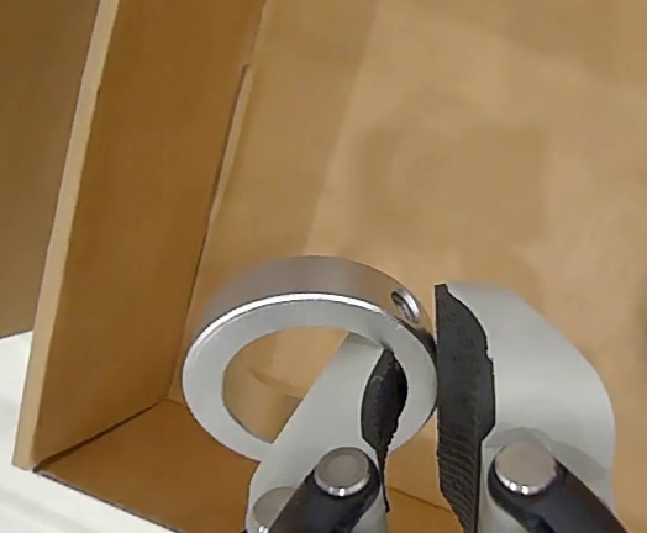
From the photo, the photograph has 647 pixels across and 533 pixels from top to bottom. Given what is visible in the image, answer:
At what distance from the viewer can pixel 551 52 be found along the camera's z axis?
18.7cm

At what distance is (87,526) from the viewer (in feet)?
0.902

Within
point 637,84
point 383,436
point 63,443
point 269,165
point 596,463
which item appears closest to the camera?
point 596,463

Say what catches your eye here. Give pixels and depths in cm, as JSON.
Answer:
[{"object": "steel shaft collar", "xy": [214, 351], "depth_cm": 12.1}]

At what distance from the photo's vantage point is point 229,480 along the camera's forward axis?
205 millimetres

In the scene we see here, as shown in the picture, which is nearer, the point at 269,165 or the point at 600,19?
the point at 600,19

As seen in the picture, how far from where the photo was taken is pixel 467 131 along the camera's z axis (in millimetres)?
198

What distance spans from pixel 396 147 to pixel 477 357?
12.4 cm

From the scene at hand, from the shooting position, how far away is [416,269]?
0.688 ft

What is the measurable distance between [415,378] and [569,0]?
0.141 m

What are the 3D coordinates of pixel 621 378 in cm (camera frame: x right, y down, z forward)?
(10.0, 3.9, 18.9)

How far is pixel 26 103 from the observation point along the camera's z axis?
224 millimetres

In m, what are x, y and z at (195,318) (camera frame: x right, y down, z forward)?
(-0.049, 0.020, 0.239)

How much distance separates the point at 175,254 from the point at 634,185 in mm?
158

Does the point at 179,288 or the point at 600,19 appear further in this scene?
the point at 179,288

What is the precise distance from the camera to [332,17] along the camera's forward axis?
8.24 inches

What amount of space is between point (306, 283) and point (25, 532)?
24.5cm

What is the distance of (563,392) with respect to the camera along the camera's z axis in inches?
3.45
